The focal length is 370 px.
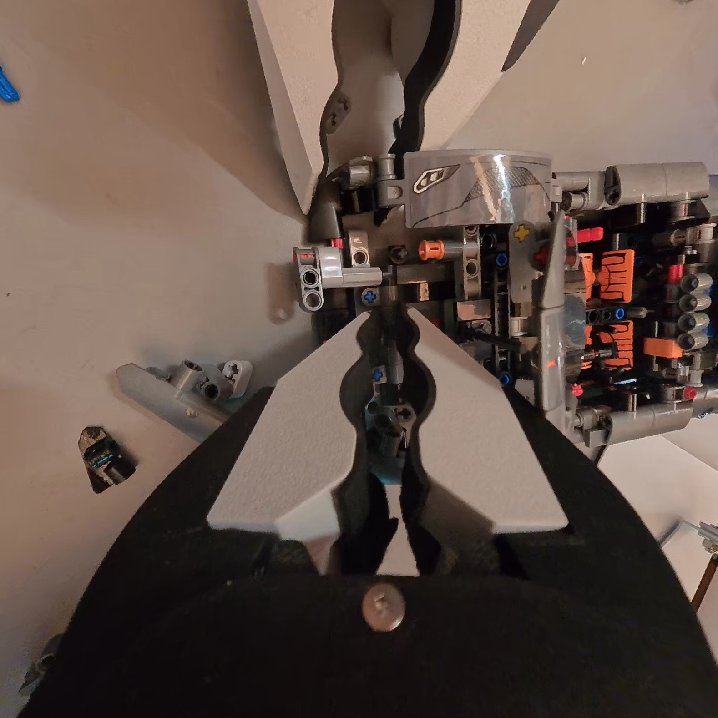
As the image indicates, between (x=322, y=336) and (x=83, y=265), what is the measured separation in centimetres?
8.4

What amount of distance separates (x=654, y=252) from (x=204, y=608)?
20.7 centimetres

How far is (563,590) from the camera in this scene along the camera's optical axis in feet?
0.173

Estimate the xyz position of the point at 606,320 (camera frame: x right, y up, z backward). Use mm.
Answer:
(113, 18, -156)

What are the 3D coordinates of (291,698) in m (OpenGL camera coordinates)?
(-0.007, -0.038, -0.043)

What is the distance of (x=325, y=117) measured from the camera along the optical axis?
11.3cm

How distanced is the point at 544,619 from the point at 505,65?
138 mm

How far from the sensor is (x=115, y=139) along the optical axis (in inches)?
5.06

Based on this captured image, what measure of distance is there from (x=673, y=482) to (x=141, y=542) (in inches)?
12.62

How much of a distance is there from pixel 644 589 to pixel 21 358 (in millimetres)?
177

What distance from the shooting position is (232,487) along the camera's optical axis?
0.237 ft

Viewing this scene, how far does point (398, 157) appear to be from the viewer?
130mm

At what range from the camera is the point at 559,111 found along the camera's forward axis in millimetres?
175

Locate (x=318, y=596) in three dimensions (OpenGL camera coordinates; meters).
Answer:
(-0.005, -0.033, -0.052)

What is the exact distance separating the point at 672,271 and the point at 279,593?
0.189m

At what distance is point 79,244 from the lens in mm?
131

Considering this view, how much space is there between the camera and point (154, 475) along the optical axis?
0.489 ft

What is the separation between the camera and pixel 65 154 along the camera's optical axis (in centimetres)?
12.5
